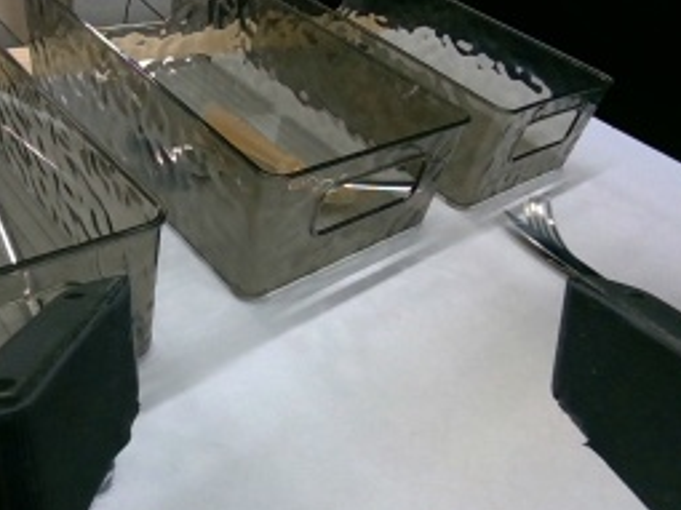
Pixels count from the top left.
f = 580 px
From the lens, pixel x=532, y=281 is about 36.6 centimetres away.
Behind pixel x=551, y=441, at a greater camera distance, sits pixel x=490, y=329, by 4.9 centimetres.
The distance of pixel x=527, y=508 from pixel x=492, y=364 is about 7.7 centimetres.
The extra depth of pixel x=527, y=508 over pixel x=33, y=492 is 17.8 centimetres.
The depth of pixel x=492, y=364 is 30.3 centimetres.
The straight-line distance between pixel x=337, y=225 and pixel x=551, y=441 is 14.6 centimetres.
